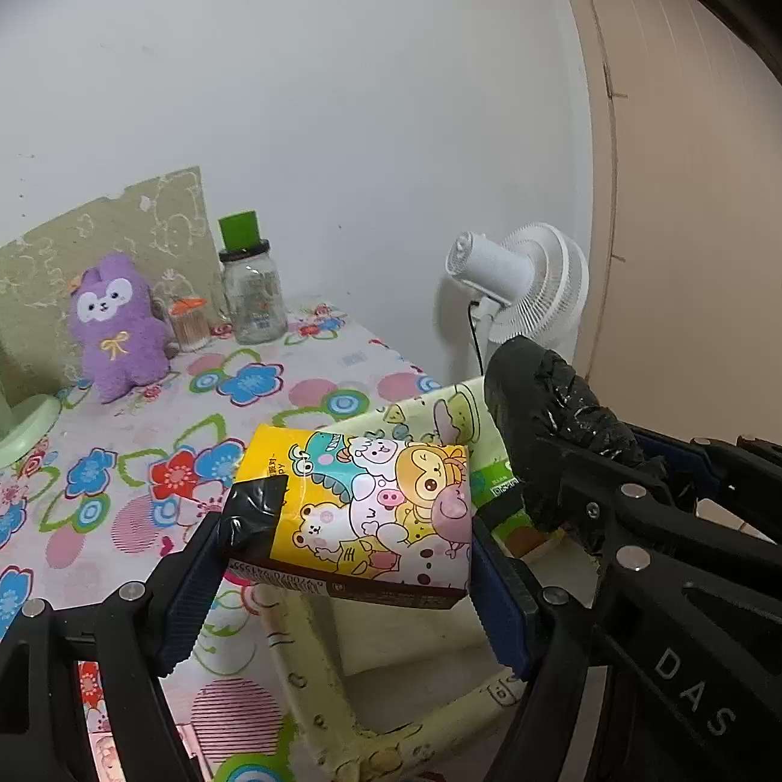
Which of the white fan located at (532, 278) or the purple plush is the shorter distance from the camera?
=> It looks like the purple plush is nearer.
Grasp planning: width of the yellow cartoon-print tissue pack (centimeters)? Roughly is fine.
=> The yellow cartoon-print tissue pack: about 5 centimetres.
